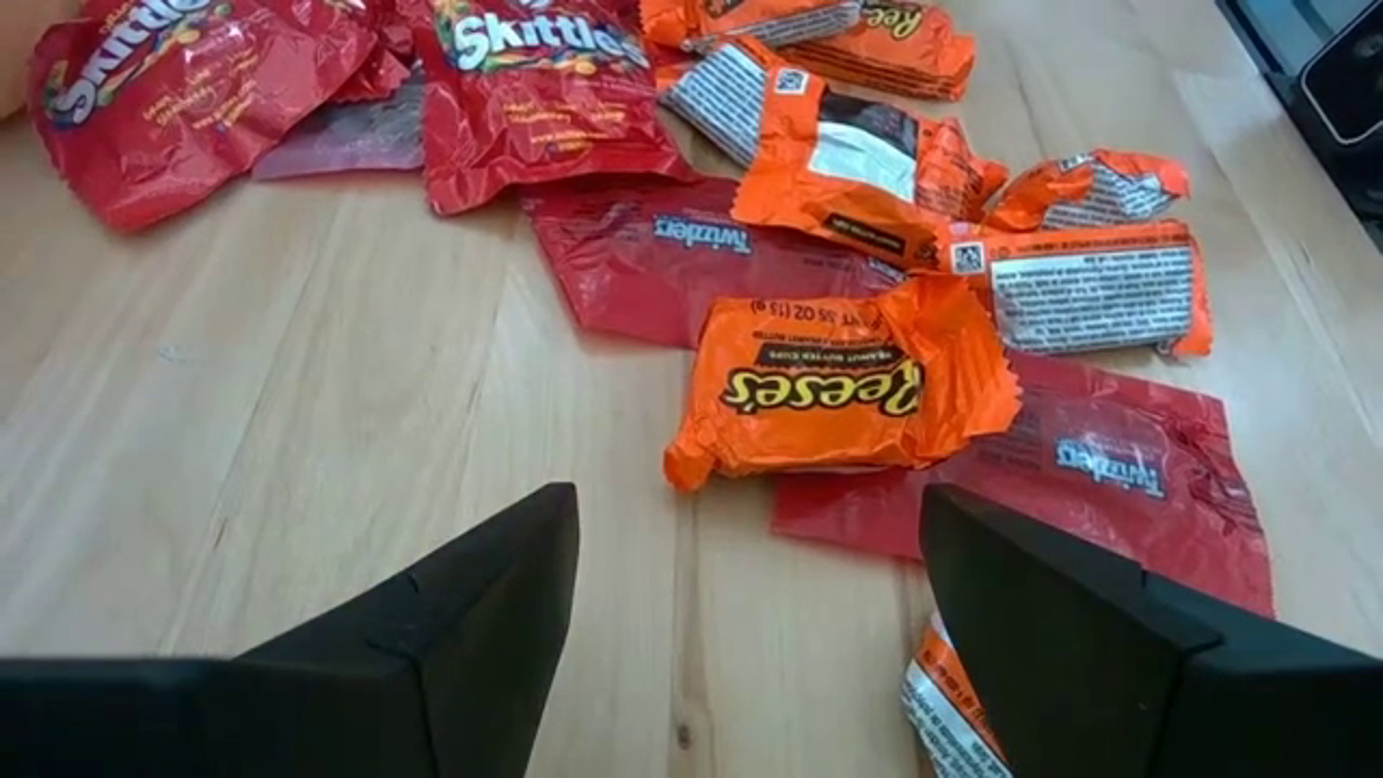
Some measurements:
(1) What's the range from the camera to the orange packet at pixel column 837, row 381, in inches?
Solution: 6.1 in
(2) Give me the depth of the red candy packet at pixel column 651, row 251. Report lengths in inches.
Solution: 7.1 in
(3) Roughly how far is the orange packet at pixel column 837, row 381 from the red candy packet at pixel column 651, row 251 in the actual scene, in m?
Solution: 0.060 m
